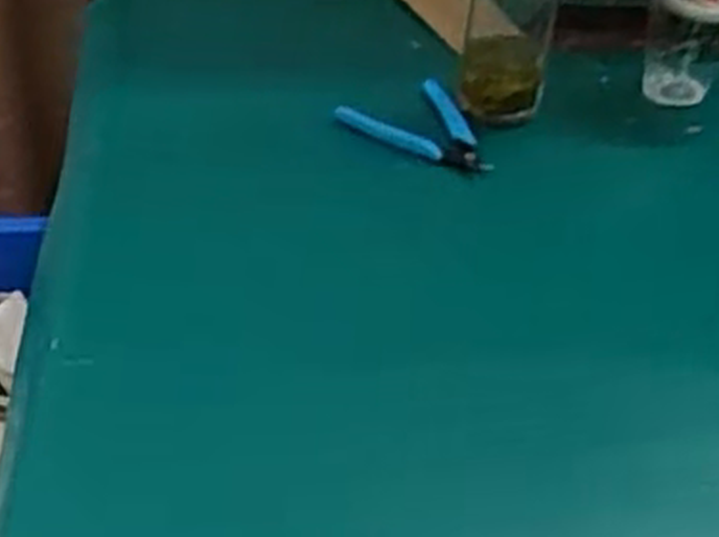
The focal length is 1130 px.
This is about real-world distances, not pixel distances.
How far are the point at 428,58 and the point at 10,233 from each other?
1.241ft

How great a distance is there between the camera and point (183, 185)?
83.7 centimetres

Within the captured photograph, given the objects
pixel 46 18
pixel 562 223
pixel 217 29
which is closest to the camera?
pixel 562 223

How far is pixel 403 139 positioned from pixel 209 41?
0.23m

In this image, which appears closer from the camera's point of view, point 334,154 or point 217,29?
point 334,154

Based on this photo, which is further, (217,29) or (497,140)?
(217,29)

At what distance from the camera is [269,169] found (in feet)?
2.75

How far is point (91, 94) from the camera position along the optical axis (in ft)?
2.88

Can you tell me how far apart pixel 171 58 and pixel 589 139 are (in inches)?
13.79

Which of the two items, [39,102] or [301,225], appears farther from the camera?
[39,102]

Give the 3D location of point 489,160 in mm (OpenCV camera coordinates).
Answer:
(95, -79, 831)

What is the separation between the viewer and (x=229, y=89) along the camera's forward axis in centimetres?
89.1

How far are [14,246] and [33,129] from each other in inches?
20.33

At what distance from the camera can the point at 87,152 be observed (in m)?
0.85

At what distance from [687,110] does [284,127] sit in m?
0.32

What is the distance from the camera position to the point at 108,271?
32.25 inches

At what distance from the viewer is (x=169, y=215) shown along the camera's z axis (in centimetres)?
83.0

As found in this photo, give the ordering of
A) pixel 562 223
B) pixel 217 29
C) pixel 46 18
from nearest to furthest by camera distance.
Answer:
1. pixel 562 223
2. pixel 217 29
3. pixel 46 18

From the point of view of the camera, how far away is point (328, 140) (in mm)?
847

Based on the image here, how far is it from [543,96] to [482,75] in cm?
5.0

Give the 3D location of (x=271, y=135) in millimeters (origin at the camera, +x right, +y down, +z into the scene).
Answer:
(-67, -100, 851)

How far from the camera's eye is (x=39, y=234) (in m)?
0.83

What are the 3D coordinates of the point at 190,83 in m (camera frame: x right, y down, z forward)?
(-0.135, -0.148, 0.899)
